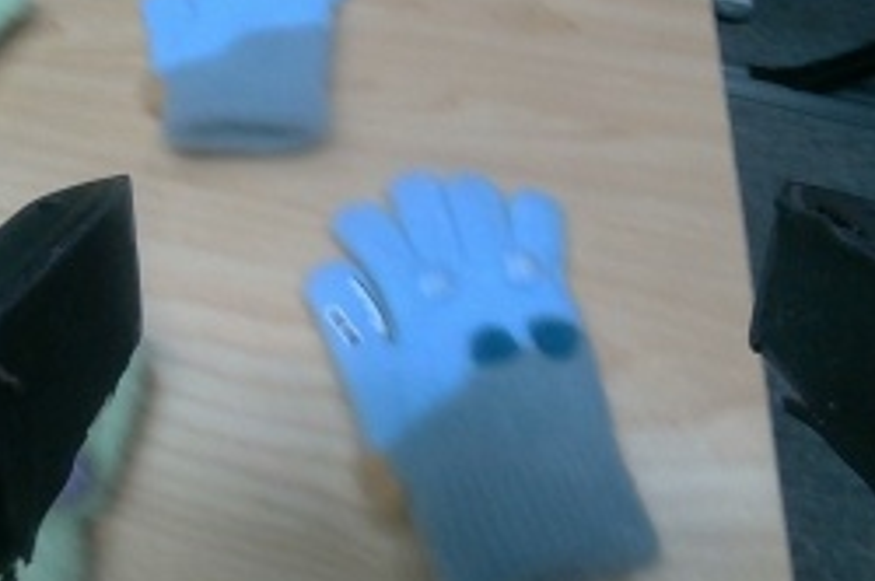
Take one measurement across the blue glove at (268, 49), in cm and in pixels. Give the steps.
Physical size ≈ 7.3 cm
Endpoints: (148, 49), (334, 49)
Size in the image = 334 - 148 = 186 px
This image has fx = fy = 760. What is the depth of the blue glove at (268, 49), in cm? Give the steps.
Distance from the camera = focal length * physical size / size in the image = 760 * 7.3 / 186 = 29.8 cm
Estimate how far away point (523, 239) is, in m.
0.244
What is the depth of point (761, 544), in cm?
19.4
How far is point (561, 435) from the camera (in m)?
0.195
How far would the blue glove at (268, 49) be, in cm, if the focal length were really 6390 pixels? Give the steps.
Distance from the camera = focal length * physical size / size in the image = 6390 * 7.3 / 186 = 250.8 cm
